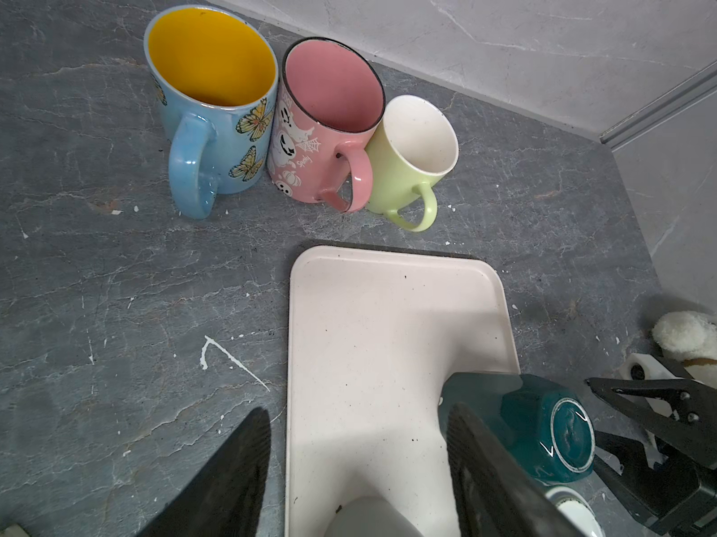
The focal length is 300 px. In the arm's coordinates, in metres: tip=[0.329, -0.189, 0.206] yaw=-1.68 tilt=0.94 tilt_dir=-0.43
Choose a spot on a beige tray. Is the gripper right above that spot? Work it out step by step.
Beige tray: pixel (398, 319)
Going straight down, the gripper lands at: (273, 406)
Error right in the picture ≈ 0.122 m
Error up in the picture ≈ 0.078 m
Picture right, in the arm's axes = (cos(yaw), sin(yaw)) = (cos(-1.68), sin(-1.68)) = (-0.109, -0.994)
Picture up, in the arm's axes = (-sin(yaw), cos(yaw)) = (0.994, -0.109)
Move = error right · picture right + error up · picture up = 0.122 · (-0.109, -0.994) + 0.078 · (0.994, -0.109) = (0.064, -0.130) m
Goal = tip + move = (0.329, -0.189) + (0.064, -0.130) = (0.393, -0.319) m
Length of the move = √(0.064² + (-0.130)²) = 0.145 m
Lined up (within 0.02 m)? 0.145 ≥ 0.02, so no
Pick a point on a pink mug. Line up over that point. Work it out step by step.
Pink mug: pixel (329, 112)
Going straight down, the gripper lands at: (273, 406)
Error right in the picture ≈ 0.019 m
Error up in the picture ≈ 0.254 m
Picture right, in the arm's axes = (cos(yaw), sin(yaw)) = (cos(-1.68), sin(-1.68)) = (-0.109, -0.994)
Picture up, in the arm's axes = (-sin(yaw), cos(yaw)) = (0.994, -0.109)
Move = error right · picture right + error up · picture up = 0.019 · (-0.109, -0.994) + 0.254 · (0.994, -0.109) = (0.250, -0.047) m
Goal = tip + move = (0.329, -0.189) + (0.250, -0.047) = (0.579, -0.236) m
Length of the move = √(0.250² + (-0.047)²) = 0.254 m
Lined up before moving (within 0.02 m)? 0.254 ≥ 0.02, so no
